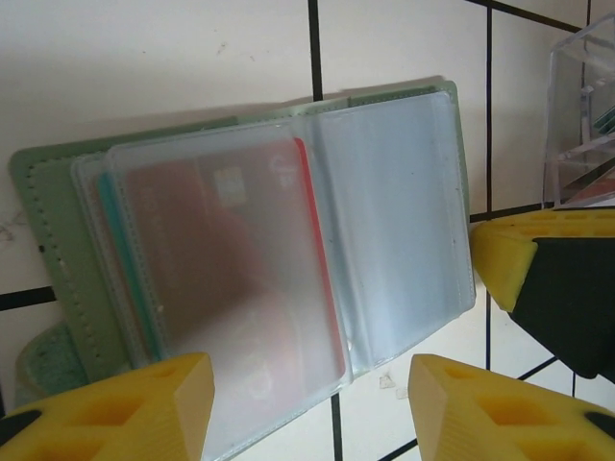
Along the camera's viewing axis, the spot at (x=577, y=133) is 205 mm out.
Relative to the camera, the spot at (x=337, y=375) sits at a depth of 143 mm.
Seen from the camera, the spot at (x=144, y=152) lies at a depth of 102 mm.
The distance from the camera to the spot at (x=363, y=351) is 149 mm.
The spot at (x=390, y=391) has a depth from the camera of 163 mm.
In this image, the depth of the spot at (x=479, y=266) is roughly 174 mm.
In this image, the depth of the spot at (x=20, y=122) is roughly 88 mm.
